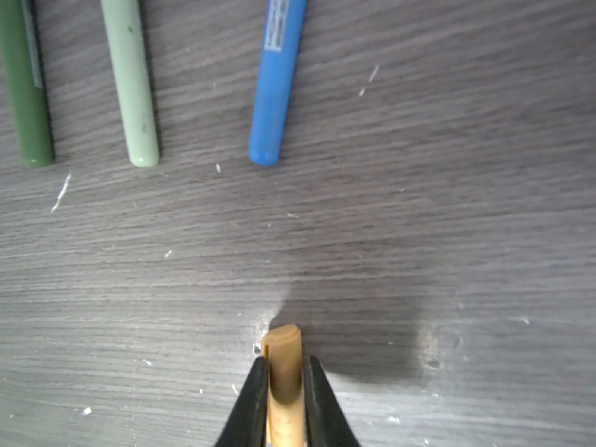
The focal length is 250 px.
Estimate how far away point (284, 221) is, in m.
0.093
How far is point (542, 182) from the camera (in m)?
0.071
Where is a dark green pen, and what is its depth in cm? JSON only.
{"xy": [14, 17], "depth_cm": 9.8}
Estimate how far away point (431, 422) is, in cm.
9.2
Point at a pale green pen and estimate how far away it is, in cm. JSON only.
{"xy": [140, 159], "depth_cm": 9.5}
